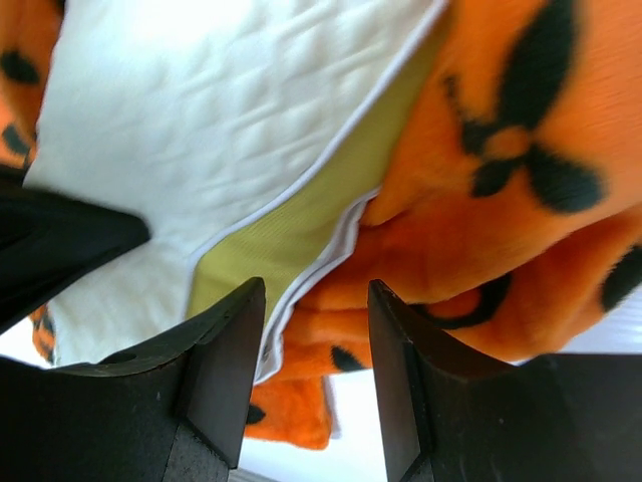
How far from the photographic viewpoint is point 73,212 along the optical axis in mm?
138

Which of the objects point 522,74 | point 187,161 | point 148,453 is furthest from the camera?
point 187,161

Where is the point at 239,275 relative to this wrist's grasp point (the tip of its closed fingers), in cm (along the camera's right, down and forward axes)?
(-3.1, -0.4, 1.0)

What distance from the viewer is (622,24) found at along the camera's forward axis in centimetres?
7.4

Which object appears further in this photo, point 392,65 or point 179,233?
point 179,233

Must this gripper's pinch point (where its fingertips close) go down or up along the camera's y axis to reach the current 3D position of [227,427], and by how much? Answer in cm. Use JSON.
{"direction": "down", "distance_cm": 2.8}

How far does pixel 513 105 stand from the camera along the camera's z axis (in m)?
0.09

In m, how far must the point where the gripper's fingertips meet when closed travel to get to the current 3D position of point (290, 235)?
0.02

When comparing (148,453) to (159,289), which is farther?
(159,289)

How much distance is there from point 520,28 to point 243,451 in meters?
0.33

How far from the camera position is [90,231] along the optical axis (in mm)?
145

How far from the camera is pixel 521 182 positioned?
101 millimetres

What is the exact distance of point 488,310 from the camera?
161 mm

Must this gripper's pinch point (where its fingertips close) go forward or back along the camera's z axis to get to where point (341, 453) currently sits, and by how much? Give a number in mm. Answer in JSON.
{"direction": "forward", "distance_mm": 108}

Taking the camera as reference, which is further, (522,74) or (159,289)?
(159,289)

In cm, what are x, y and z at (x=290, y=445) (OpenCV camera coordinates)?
(-2.9, 14.9, 28.2)

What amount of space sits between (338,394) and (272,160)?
0.587 feet

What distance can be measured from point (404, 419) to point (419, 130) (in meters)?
0.08

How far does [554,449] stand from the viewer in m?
0.03

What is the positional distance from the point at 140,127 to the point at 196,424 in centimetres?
9.4

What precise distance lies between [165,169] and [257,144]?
0.120 feet

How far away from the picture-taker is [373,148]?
4.83 inches

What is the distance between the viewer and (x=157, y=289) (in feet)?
0.54

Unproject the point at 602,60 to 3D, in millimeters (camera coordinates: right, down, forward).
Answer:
(54, -35, 77)

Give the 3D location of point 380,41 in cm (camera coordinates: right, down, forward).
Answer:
(1.3, -5.1, 10.2)

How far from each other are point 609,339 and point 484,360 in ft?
0.44

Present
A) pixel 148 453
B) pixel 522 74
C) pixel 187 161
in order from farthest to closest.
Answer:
pixel 187 161 → pixel 522 74 → pixel 148 453
